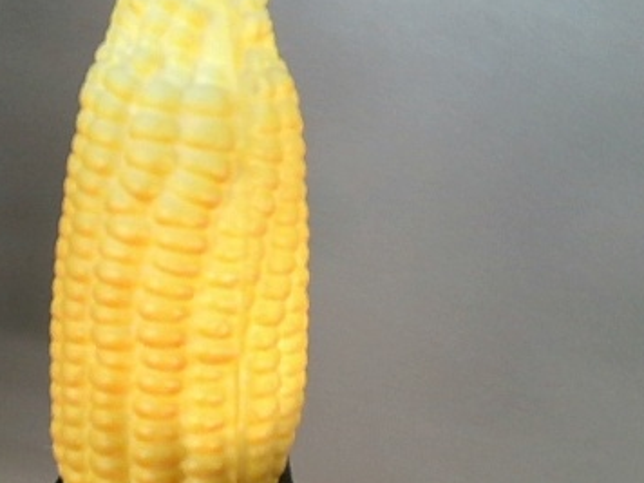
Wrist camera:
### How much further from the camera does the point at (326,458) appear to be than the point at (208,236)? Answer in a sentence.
The depth of the point at (326,458) exceeds that of the point at (208,236) by 26.6 cm.

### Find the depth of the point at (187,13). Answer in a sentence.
The z-distance from the camera to the point at (187,13) is 11.2 cm.

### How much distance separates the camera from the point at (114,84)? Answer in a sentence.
The distance between the lens and the point at (114,84) is 11.2 cm.

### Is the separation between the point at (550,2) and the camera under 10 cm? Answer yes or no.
No

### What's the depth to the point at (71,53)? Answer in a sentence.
The z-distance from the camera to the point at (71,53) is 28.8 cm.

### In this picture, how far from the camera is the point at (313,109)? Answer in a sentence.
The range from the camera to the point at (313,109) is 30.8 cm.

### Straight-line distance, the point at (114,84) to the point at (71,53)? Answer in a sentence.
The segment joining the point at (114,84) and the point at (71,53) has a length of 19.9 cm.

